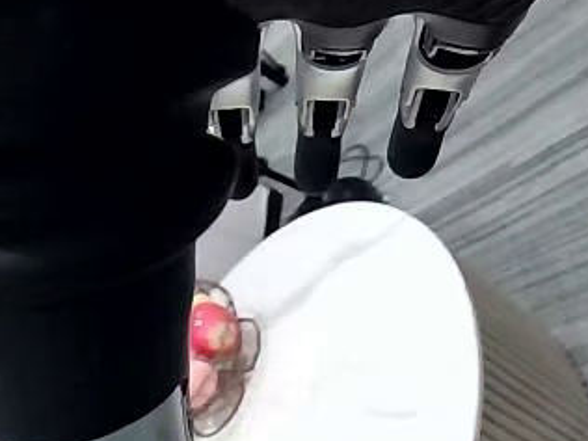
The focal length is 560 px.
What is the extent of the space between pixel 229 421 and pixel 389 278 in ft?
0.892

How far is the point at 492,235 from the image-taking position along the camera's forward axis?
2.980ft

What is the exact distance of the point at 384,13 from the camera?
0.268 ft

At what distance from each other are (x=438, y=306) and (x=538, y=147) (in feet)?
1.676

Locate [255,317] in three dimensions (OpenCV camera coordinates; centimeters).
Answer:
(-5.3, 13.3, 76.2)

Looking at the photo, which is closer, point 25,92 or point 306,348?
point 25,92

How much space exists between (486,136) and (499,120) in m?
0.034

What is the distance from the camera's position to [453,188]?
1.036 metres

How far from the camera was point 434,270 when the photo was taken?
560 millimetres

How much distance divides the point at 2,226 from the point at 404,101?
0.132m

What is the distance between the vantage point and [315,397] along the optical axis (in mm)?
581

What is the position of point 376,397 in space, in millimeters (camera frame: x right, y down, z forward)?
(79, 167, 520)

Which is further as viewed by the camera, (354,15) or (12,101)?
(354,15)

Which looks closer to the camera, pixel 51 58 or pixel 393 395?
pixel 51 58

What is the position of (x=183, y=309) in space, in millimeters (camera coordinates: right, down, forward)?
(-13, 10, 63)

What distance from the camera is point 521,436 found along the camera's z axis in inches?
18.89

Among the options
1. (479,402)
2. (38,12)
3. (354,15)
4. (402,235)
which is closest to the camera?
(38,12)

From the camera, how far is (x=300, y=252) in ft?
2.523

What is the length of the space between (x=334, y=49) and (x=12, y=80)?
0.088 meters

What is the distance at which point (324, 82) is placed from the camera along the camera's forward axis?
144mm

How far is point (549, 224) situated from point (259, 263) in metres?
0.420

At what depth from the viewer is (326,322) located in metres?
0.637

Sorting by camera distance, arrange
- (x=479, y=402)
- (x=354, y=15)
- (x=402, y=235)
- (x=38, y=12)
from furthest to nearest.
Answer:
(x=402, y=235) > (x=479, y=402) > (x=354, y=15) > (x=38, y=12)
